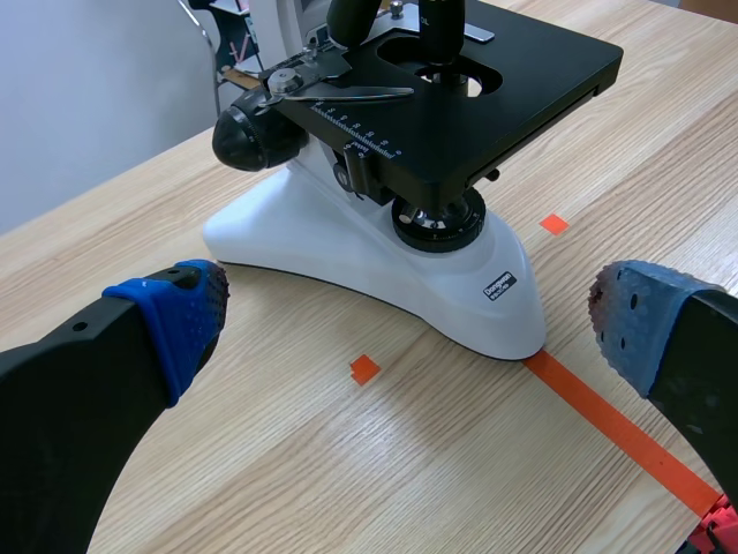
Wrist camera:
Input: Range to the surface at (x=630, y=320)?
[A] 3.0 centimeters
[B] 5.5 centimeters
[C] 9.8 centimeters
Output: [C]
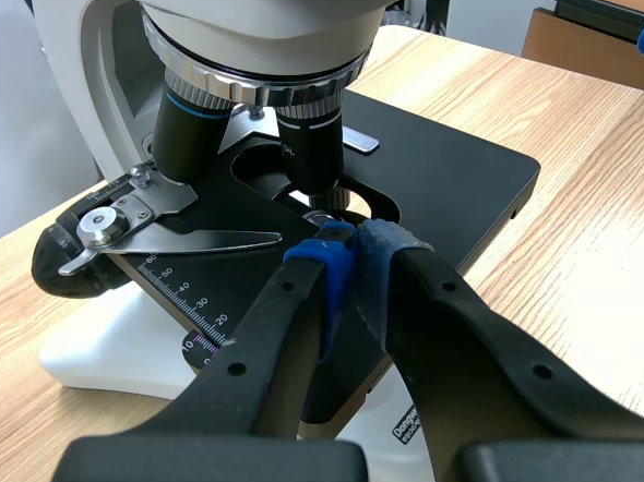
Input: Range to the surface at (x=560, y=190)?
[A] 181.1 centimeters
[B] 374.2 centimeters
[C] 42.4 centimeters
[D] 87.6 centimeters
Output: [C]
